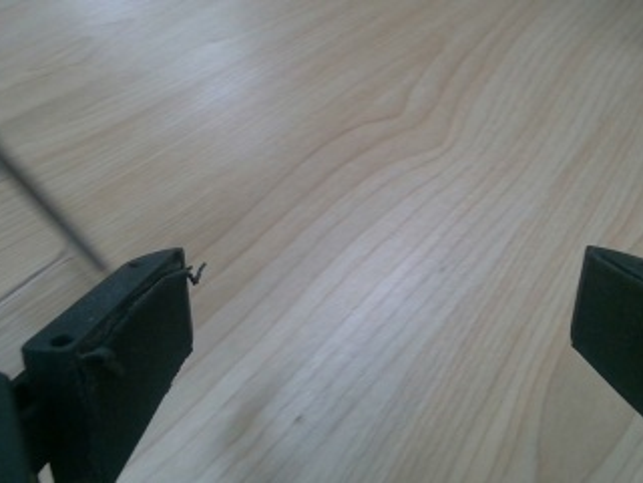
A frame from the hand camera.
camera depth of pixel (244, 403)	13 cm
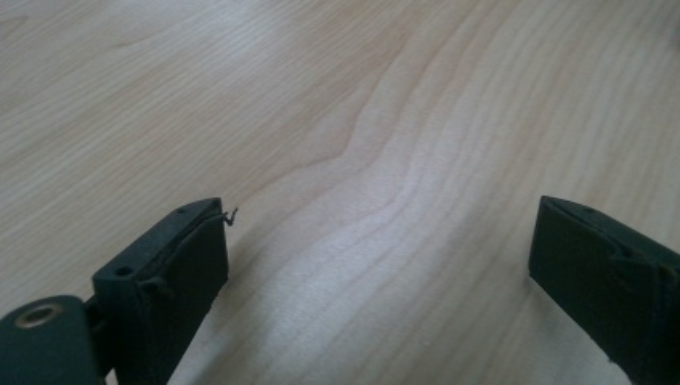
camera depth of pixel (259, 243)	11 cm
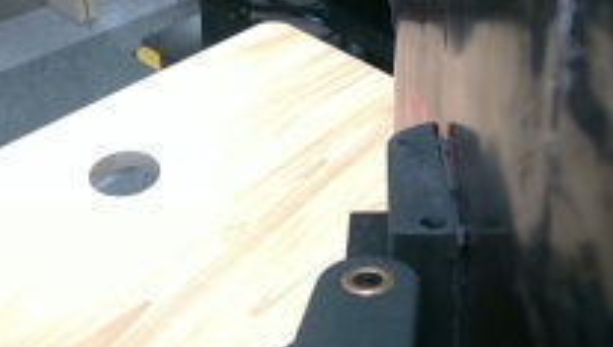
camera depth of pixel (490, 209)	8 cm
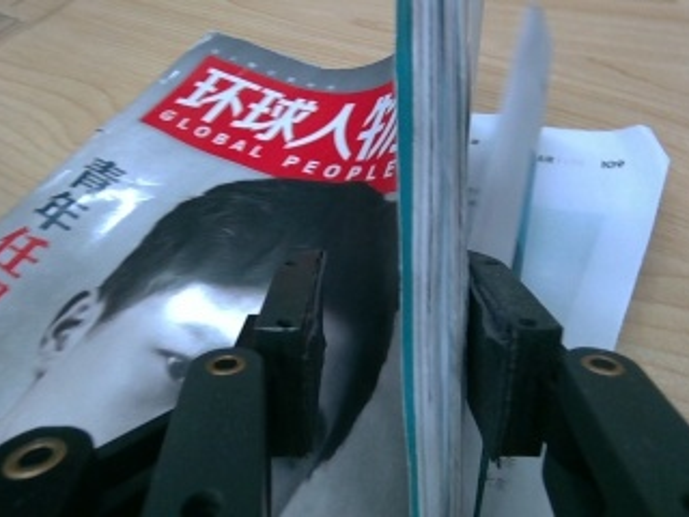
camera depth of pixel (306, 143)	19 cm
